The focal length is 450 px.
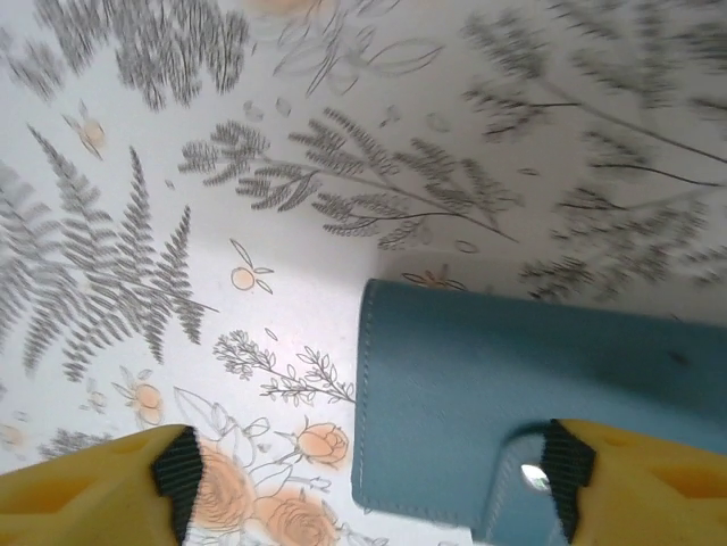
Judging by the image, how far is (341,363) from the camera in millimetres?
150

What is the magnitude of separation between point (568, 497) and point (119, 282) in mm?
159

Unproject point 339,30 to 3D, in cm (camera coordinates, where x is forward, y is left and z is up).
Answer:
(12.8, 0.8, 7.0)

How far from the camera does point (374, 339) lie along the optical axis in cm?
12.3

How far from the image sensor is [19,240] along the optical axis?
0.172 metres

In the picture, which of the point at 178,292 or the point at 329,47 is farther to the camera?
the point at 178,292

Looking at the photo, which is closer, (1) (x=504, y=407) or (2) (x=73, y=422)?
(1) (x=504, y=407)

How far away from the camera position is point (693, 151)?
0.114m

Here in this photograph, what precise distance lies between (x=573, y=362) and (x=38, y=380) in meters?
0.206

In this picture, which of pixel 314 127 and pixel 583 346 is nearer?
pixel 583 346

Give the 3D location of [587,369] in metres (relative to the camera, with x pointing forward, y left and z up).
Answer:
(0.112, -0.056, -0.024)

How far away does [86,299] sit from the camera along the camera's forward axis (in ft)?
0.559

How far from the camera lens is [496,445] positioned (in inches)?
4.77

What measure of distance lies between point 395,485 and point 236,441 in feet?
0.223

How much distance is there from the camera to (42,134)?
159 mm

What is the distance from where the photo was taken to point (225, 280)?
0.505 feet

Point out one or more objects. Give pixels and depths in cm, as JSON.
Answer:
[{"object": "card holder", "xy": [534, 388], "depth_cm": 11.5}]

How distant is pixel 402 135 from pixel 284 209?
44 millimetres
